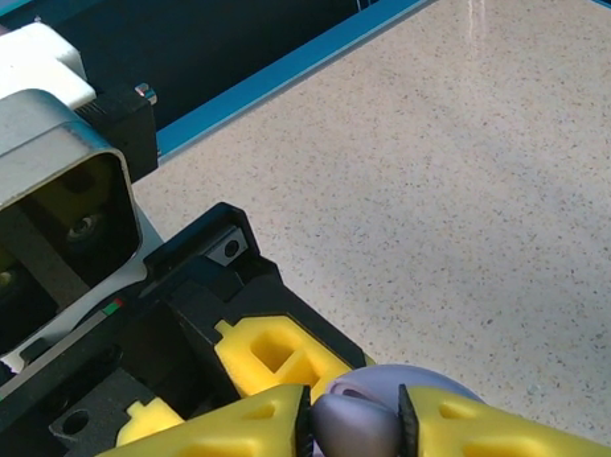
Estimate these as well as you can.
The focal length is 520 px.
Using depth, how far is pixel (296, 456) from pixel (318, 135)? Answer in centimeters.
About 54.9cm
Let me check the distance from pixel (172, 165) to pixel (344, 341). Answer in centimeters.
About 54.3cm
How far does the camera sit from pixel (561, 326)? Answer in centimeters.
About 40.8cm
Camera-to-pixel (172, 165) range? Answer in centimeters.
About 64.0cm
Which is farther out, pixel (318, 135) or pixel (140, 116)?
Pixel (318, 135)
